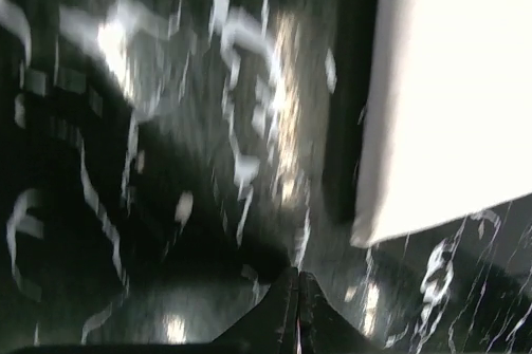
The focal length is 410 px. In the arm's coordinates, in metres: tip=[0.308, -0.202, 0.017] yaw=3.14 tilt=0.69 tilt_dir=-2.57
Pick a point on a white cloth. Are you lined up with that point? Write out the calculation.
White cloth: pixel (507, 86)
Spot straight below the gripper: (290, 275)
Error right in the image ≈ 0.099 m
Error up in the image ≈ 0.061 m
Image right, in the arm's axes = (cos(yaw), sin(yaw)) = (cos(3.14), sin(3.14)) = (-1.000, 0.002)
Image up, in the arm's axes = (-sin(yaw), cos(yaw)) = (-0.002, -1.000)
Move = error right × image right + error up × image up = 0.099 × (-1.000, 0.002) + 0.061 × (-0.002, -1.000) = (-0.099, -0.061) m
Target = tip + move = (0.308, -0.202) + (-0.099, -0.061) = (0.209, -0.263) m
Distance to move = √((-0.099)² + (-0.061)²) = 0.116 m
Lined up (within 0.02 m)? 0.116 ≥ 0.02, so no
